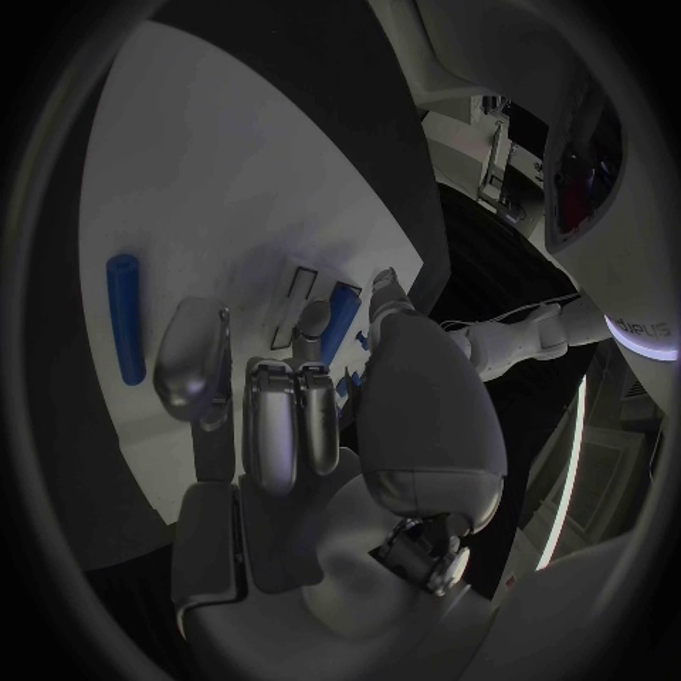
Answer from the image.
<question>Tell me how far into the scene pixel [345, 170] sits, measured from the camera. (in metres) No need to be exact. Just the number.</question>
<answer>0.11</answer>
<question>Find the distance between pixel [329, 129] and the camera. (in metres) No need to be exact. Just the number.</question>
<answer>0.09</answer>
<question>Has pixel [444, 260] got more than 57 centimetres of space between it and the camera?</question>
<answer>no</answer>
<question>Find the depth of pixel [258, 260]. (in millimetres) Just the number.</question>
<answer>104</answer>
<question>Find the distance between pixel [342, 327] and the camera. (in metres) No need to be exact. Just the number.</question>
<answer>0.16</answer>
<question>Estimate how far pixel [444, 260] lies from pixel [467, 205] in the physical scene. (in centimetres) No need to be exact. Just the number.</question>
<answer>102</answer>
